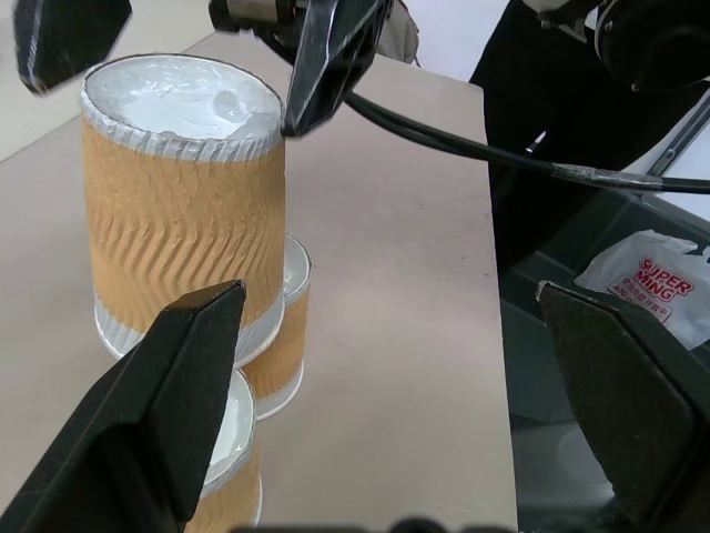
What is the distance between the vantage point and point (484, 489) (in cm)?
23.4

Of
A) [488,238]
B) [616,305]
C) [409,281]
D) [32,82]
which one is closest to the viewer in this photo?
[616,305]

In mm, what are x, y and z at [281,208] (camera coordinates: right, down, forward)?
(-24, -19, 139)

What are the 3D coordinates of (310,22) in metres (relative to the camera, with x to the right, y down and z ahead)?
(-0.011, -0.056, 0.099)

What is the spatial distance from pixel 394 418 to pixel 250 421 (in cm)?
12.2

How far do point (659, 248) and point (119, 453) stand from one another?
136.3 centimetres

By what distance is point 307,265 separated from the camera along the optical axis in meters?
0.20

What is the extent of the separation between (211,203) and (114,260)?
3.5cm

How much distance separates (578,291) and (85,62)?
14.7 centimetres

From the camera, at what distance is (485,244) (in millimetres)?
399

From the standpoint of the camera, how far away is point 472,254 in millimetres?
382

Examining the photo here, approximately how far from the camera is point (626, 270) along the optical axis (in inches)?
48.33

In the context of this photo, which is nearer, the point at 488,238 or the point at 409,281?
the point at 409,281

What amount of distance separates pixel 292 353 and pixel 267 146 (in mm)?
124

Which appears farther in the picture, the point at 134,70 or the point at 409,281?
the point at 409,281

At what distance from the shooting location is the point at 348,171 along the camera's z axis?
428 millimetres

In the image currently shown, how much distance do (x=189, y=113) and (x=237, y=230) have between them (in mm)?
33

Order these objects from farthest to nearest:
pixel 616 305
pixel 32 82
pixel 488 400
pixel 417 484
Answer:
1. pixel 488 400
2. pixel 417 484
3. pixel 32 82
4. pixel 616 305

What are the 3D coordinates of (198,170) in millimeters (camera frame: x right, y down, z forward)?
(-40, -25, 110)

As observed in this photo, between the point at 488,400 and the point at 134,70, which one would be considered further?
the point at 488,400

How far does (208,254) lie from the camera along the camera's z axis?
124 millimetres

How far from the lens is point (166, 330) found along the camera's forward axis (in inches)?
2.83

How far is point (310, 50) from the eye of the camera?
0.324 feet
